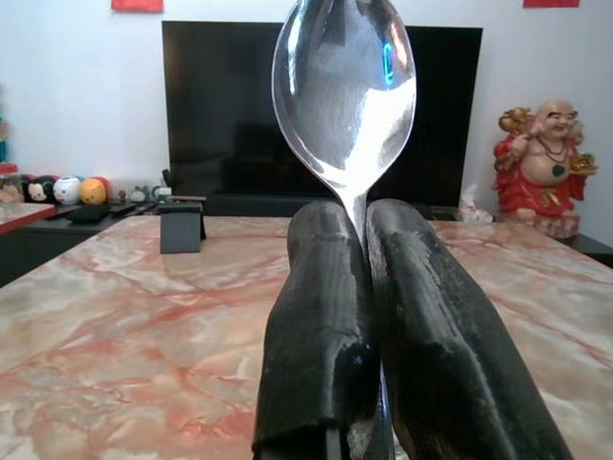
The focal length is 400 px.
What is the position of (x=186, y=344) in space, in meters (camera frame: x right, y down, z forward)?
(-0.121, 0.115, 0.397)

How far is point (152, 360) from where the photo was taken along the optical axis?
37.1cm

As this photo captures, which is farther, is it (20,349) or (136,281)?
(136,281)

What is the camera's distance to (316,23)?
0.345 feet

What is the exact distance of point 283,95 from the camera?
0.354ft

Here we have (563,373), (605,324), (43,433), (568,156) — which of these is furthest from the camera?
(568,156)

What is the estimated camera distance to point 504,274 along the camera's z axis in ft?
1.932

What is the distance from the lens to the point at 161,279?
0.545 metres

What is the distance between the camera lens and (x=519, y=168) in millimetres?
1343

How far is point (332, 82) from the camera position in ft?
0.354

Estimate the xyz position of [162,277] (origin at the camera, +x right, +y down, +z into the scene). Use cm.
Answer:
(-20.2, 6.7, 55.3)

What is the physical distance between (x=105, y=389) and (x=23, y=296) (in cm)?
25.6

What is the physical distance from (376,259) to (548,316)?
0.481 metres

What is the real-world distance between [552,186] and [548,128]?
19.5 cm

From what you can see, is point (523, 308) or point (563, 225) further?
point (563, 225)

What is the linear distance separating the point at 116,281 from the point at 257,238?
26.9cm

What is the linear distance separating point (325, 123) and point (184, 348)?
0.342m

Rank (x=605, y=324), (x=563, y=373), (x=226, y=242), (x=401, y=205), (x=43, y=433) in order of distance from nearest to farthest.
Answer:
(x=401, y=205)
(x=43, y=433)
(x=563, y=373)
(x=605, y=324)
(x=226, y=242)

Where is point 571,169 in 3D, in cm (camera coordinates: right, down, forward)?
(88.5, -20.3, 130.9)

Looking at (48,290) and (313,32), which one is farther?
(48,290)

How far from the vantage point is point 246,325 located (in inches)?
17.04

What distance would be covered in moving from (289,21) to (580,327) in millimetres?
485

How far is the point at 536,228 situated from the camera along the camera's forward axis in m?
1.303
